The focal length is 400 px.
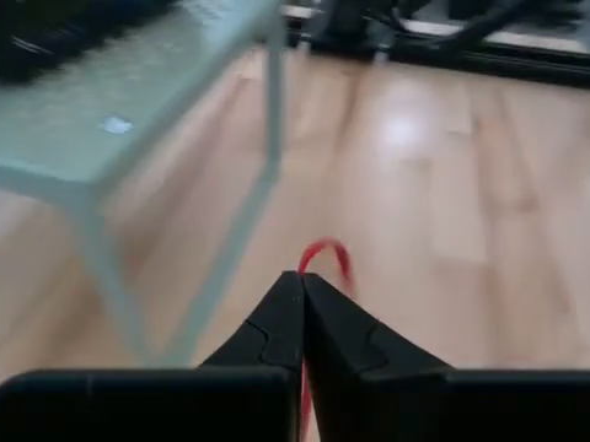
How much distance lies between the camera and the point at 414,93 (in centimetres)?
50.4

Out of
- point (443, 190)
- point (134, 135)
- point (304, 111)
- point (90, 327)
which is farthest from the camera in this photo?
point (304, 111)

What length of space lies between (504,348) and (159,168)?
1.008 ft

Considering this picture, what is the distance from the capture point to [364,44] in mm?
559

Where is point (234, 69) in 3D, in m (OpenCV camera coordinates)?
(-0.081, -0.201, 0.524)

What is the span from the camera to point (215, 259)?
0.955ft

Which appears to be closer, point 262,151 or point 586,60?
point 262,151

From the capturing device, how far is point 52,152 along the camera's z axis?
0.12 meters

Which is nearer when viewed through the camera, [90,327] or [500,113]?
[90,327]

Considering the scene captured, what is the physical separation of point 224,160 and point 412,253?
0.19 m

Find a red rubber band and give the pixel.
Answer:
[323, 260]

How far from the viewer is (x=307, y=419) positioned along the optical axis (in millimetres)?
215

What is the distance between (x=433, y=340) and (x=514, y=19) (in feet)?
1.52

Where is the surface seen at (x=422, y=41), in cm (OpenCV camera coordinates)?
(17.6, -25.1, 56.9)

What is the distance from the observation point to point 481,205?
1.175ft

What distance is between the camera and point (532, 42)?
1.953 feet

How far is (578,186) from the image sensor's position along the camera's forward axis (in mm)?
390
